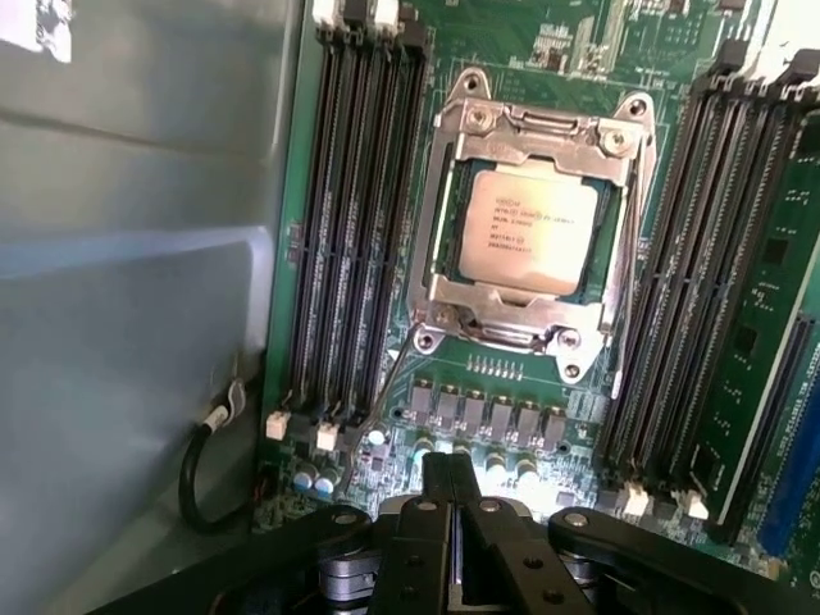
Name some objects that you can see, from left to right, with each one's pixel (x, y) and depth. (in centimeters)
black cable: [190, 511], 16.8 cm
black memory slot: [331, 67], 17.7 cm
black memory slot: [335, 224], 19.0 cm
black memory slot: [345, 235], 19.0 cm
black memory slot: [365, 352], 20.0 cm
black memory slot: [378, 124], 17.9 cm
black memory slot: [378, 310], 19.5 cm
black cable: [381, 400], 20.2 cm
black memory slot: [395, 218], 18.5 cm
green motherboard: [568, 249], 17.5 cm
black memory slot: [616, 419], 19.0 cm
metal CPU socket bracket: [619, 149], 16.8 cm
black memory slot: [643, 347], 18.3 cm
black memory slot: [678, 433], 18.7 cm
black memory slot: [686, 300], 17.7 cm
black memory slot: [732, 219], 16.9 cm
black memory slot: [777, 400], 17.4 cm
black memory slot: [782, 126], 16.2 cm
blue connector slot: [797, 474], 18.2 cm

